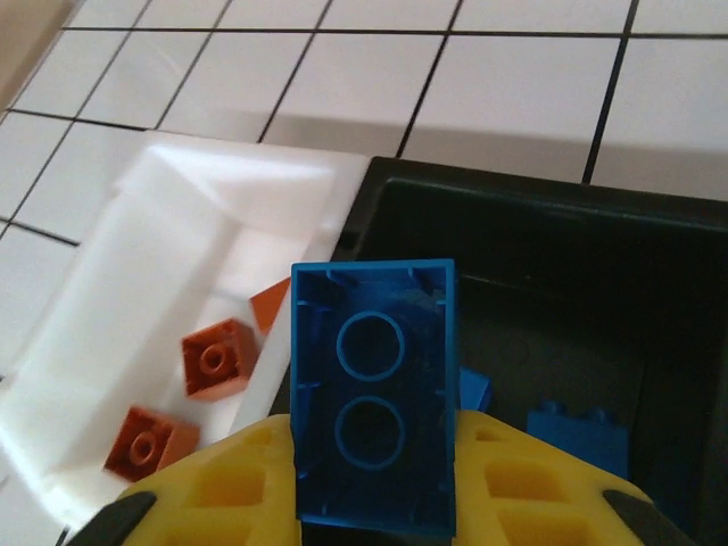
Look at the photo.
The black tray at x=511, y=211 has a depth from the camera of 14 cm.
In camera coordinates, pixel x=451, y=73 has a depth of 27 cm.
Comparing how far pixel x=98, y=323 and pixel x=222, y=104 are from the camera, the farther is pixel x=222, y=104.
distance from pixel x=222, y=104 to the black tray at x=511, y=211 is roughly 26 cm
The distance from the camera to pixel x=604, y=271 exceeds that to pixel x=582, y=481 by 9 cm.
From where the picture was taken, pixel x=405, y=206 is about 16 cm away.
